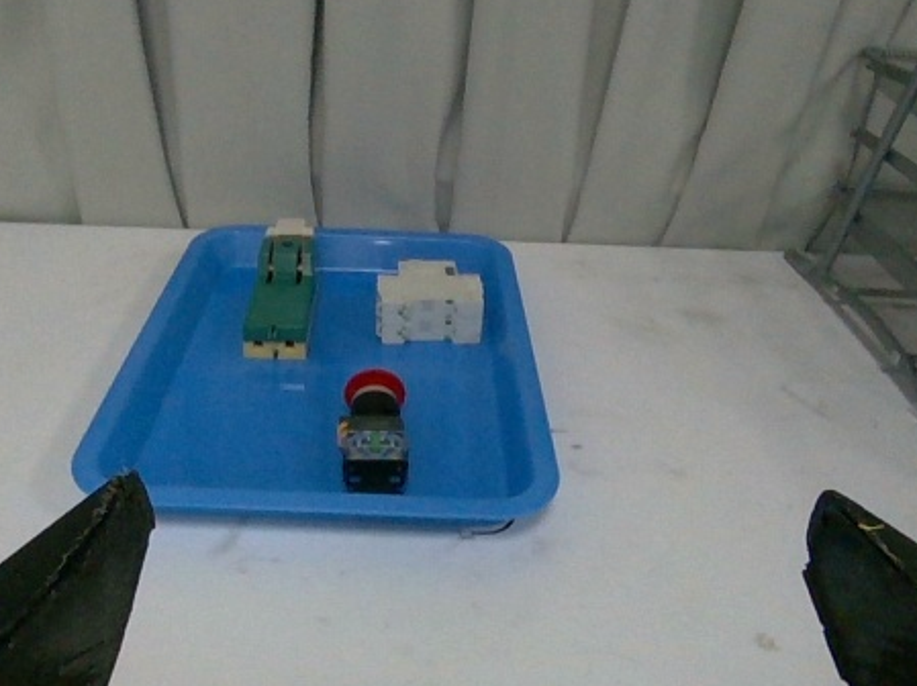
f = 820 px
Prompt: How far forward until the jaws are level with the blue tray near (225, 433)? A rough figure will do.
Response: Approximately 32 cm.

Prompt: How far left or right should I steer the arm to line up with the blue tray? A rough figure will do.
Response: Left by 11 cm.

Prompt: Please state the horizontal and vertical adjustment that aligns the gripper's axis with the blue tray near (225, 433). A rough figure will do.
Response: Left by 11 cm; down by 25 cm.

